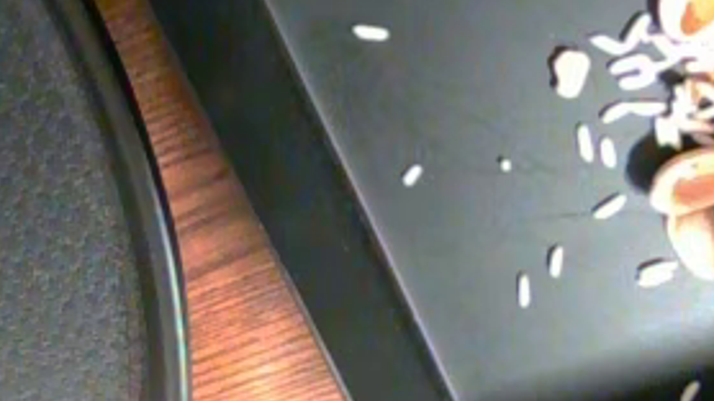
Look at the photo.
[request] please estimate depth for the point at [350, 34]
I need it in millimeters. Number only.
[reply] 170
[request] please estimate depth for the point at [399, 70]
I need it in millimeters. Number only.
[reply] 172
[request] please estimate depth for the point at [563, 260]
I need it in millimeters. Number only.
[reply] 182
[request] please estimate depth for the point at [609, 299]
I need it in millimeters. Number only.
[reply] 184
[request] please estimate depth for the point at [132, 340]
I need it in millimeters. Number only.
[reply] 191
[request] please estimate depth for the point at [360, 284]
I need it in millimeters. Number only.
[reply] 173
